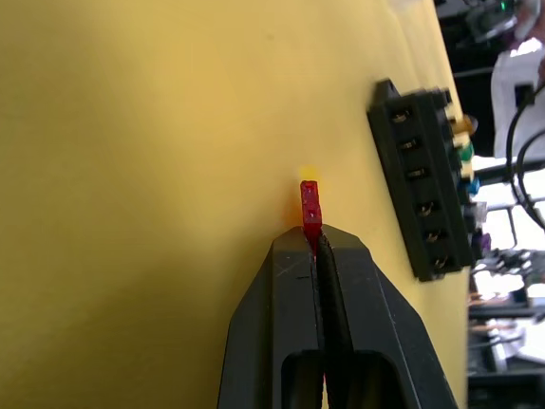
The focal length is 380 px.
nearest to cam (the spot at <147, 280>|the spot at <253, 240>):
the spot at <147, 280>
the spot at <168, 274> camera depth:
7 centimeters
range to the spot at <216, 274>:
8 centimeters
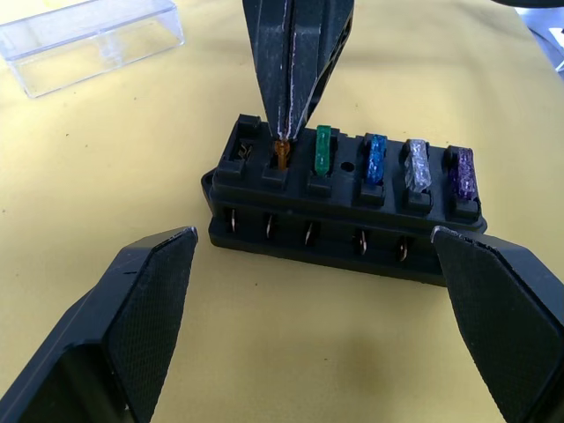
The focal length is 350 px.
nearest to cam (the spot at <160, 339>|the spot at <215, 374>):
the spot at <160, 339>
the spot at <174, 202> camera depth:
15 centimeters
range to the spot at <118, 308>:
6 centimeters
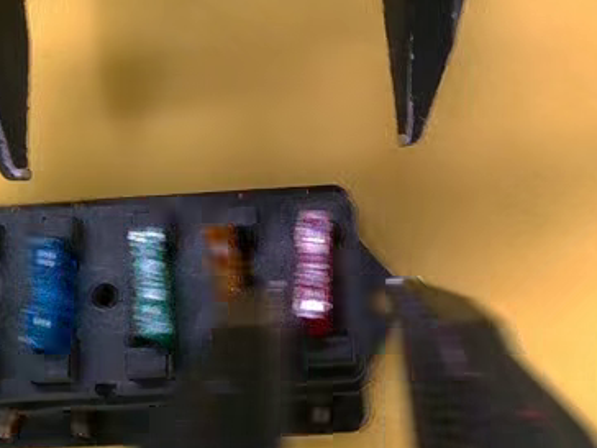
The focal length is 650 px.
nearest to cam (the spot at <125, 261>|the spot at <478, 401>):
the spot at <478, 401>
the spot at <302, 332> camera depth:
11 centimeters
range to the spot at <207, 276>:
11 centimeters
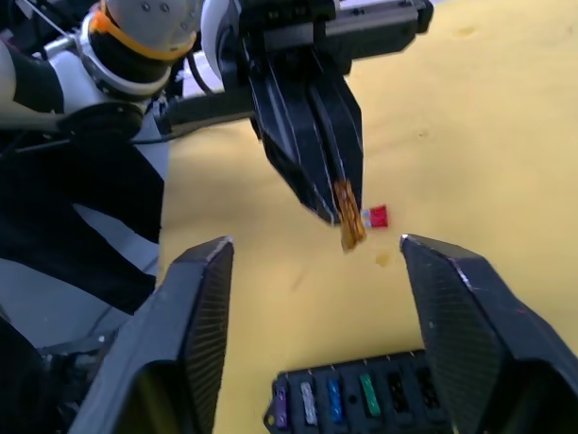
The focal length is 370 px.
nearest to cam (the spot at <86, 44>|the spot at <182, 353>):
the spot at <182, 353>
the spot at <95, 33> camera depth:
24 centimeters
range to the spot at <387, 216>:
28 centimeters
